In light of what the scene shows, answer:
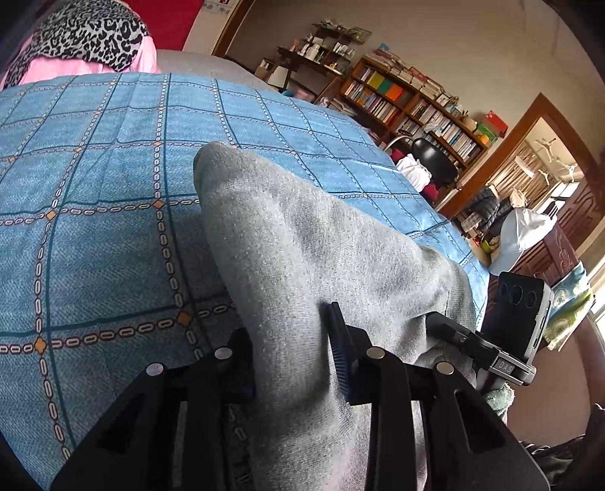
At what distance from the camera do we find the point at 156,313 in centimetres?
14.8

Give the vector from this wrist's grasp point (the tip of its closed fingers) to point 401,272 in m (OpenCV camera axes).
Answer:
(0.067, -0.020, 0.011)

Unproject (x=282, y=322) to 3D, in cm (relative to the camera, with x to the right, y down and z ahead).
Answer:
(-0.6, 2.7, 8.3)

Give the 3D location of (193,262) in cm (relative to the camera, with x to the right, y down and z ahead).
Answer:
(-9.4, 1.1, 19.2)

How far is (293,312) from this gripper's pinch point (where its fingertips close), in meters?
0.045

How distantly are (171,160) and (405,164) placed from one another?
4.698 feet

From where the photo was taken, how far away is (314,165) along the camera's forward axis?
44.3 centimetres

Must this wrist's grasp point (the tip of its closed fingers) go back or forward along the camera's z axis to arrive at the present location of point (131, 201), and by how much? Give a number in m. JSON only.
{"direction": "forward", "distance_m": 0.061}

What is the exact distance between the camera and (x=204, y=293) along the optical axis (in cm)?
18.0

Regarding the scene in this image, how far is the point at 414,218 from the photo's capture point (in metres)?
0.524

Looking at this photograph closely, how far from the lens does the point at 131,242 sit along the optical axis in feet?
0.553

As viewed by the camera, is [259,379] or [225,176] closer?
[259,379]

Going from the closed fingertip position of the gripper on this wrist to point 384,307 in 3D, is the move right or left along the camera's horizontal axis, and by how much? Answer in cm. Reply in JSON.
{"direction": "right", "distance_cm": 5.2}

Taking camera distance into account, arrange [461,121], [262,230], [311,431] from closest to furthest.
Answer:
1. [311,431]
2. [262,230]
3. [461,121]

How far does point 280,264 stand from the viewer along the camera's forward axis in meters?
0.093

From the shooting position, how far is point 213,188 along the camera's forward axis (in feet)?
0.353

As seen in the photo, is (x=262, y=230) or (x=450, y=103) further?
(x=450, y=103)

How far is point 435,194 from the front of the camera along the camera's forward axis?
1330 millimetres

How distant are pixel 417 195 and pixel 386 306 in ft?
2.119

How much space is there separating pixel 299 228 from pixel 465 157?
218.6cm

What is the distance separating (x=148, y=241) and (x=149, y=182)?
0.284ft

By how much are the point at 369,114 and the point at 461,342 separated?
2488 mm

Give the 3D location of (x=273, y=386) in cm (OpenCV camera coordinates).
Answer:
(-0.9, 4.8, 7.2)

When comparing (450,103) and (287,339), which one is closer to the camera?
(287,339)

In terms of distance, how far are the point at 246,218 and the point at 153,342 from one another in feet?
0.392

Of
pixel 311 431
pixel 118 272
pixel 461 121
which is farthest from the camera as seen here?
pixel 461 121

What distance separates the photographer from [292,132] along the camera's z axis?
0.511m
